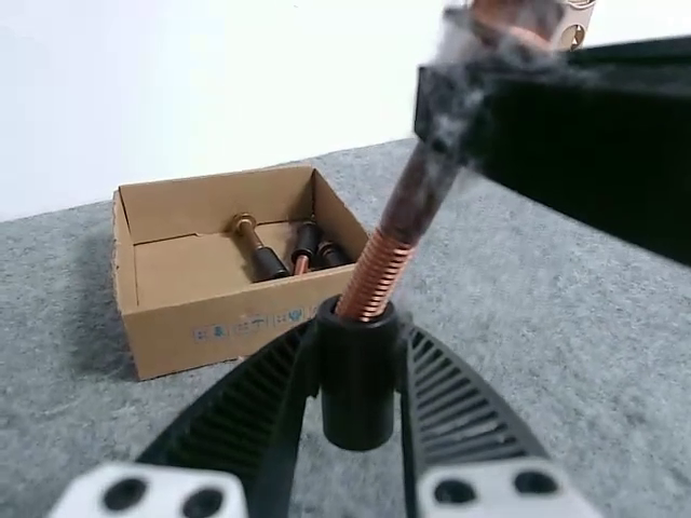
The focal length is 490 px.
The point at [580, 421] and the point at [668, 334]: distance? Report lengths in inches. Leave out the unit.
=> 5.0
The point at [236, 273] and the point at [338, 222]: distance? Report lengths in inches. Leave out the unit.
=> 3.6
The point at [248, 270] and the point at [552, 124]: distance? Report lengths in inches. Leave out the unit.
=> 12.9
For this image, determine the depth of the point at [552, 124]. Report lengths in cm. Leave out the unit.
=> 8.2
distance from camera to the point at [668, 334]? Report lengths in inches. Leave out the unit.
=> 13.5
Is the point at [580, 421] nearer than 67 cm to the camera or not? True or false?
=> true
